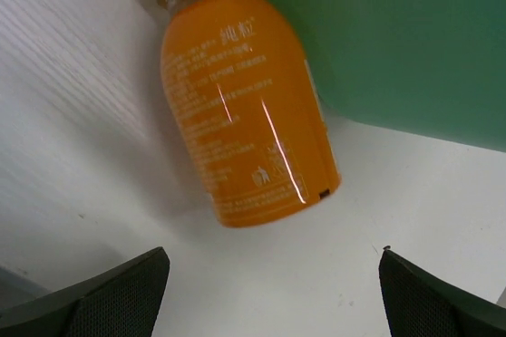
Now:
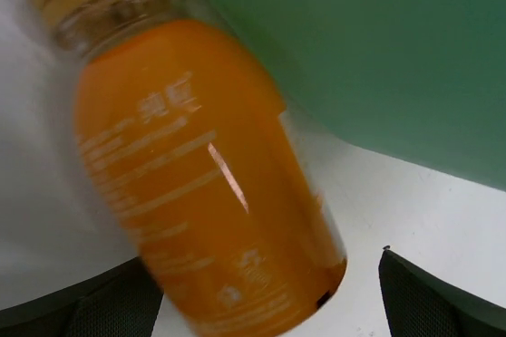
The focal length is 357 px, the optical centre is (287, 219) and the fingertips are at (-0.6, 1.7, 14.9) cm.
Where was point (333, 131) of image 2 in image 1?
[342, 111]
